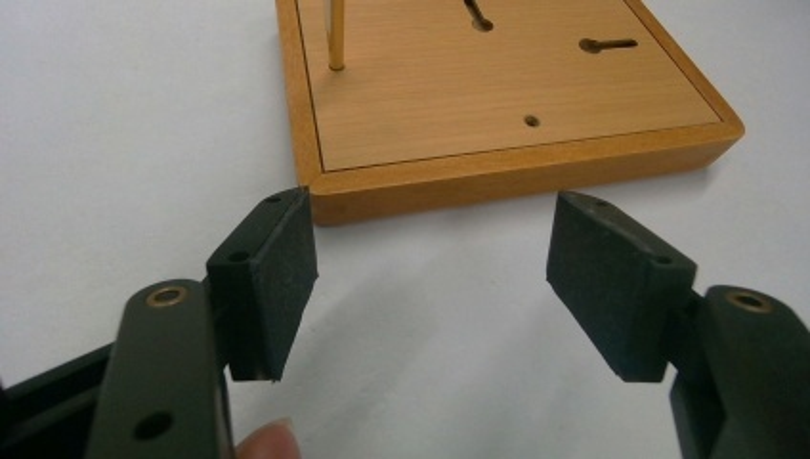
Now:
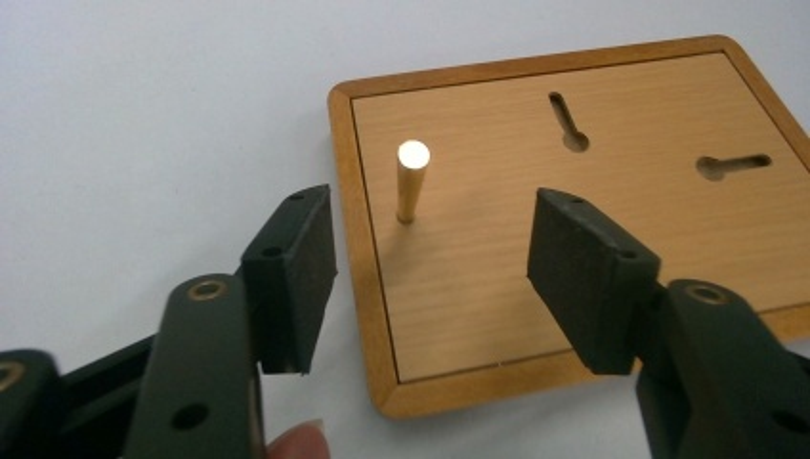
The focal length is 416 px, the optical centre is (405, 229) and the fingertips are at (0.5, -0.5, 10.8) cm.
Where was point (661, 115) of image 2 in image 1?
[552, 12]
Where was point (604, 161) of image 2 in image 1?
[505, 38]
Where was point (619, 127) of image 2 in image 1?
[518, 17]
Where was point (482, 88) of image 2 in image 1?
out of view
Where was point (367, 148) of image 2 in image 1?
[306, 22]
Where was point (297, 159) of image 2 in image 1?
[247, 49]
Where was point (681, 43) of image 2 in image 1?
out of view
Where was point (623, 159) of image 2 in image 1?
[520, 37]
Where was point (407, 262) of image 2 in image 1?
[338, 96]
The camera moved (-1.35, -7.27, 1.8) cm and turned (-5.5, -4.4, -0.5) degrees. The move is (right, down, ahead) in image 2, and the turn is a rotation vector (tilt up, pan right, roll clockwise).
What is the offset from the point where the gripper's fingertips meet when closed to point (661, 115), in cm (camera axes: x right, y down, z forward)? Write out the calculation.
Match in image 1: (552, 12)
Lens distortion: small
Corrected for the turn = (552, 12) rotated by (5.5, 4.4, 0.5) degrees = (601, -48)
Shift in y = -48 − 115 = -163 px
Pixels from centre = -48 − 229 = -277 px
Depth = (focal length × move down − pixels from centre × move ahead) / shift = (416 × (-7.27) − (-277) × 1.8) / (-163) = (-3024.32 − (-498.6)) / (-163) = -2525.72 / (-163) = 15.5 cm
Right of the camera ≈ 9.7 cm
Down from the camera ≈ -4.3 cm
Offset = (right, down, depth) − fingertips = (9.7, -4.3, 15.5) − (0.5, -0.5, 10.8) = (9.2, -3.8, 4.7) cm
Would the fingertips close on that exact spot? no
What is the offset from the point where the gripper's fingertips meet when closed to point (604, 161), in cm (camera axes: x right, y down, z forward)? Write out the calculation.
Match in image 1: (505, 38)
Lens distortion: small
Corrected for the turn = (505, 38) rotated by (5.5, 4.4, 0.5) degrees = (548, -17)
Shift in y = -17 − 161 = -178 px
Pixels from centre = -17 − 229 = -246 px
Depth = (focal length × move down − pixels from centre × move ahead) / shift = (416 × (-7.27) − (-246) × 1.8) / (-178) = (-3024.32 − (-442.8)) / (-178) = -2581.52 / (-178) = 14.5 cm
Right of the camera = (x − centre x) × depth / focal length = (604 − 405) × 14.5 / 416 = 6.9 cm
Down from the camera = (y − centre y) × depth / focal length = (161 − 229) × 14.5 / 416 = -2.4 cm
Offset = (right, down, depth) − fingertips = (6.9, -2.4, 14.5) − (0.5, -0.5, 10.8) = (6.4, -1.9, 3.7) cm
Would the fingertips close on that exact spot? no
